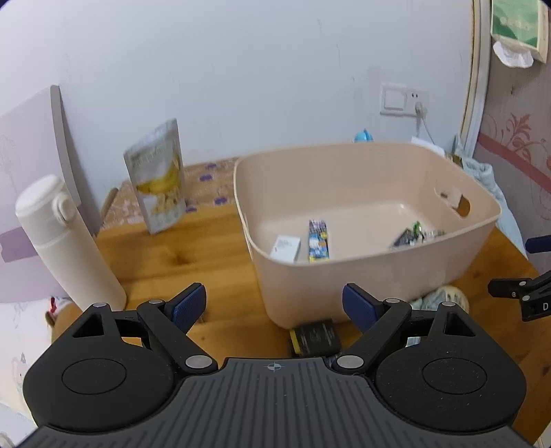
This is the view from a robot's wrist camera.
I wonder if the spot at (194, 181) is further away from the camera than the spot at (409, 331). yes
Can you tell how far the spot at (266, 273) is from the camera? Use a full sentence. Relative to the camera, the spot at (266, 273) sits at a depth of 18.8 cm.
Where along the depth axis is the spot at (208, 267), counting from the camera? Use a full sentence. The z-distance from the camera to the spot at (208, 267) is 32.7 cm.
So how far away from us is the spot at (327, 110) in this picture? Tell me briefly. The camera depth at the spot at (327, 110) is 57.7 cm.
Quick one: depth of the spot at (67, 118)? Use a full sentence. The distance between the lens and the spot at (67, 118) is 41.3 cm.
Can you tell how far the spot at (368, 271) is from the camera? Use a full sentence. The z-distance from the camera to the spot at (368, 271) is 18.3 cm.
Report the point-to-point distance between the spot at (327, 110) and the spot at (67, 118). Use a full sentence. The estimated distance from the spot at (67, 118) to the spot at (327, 110) is 63.5 cm.
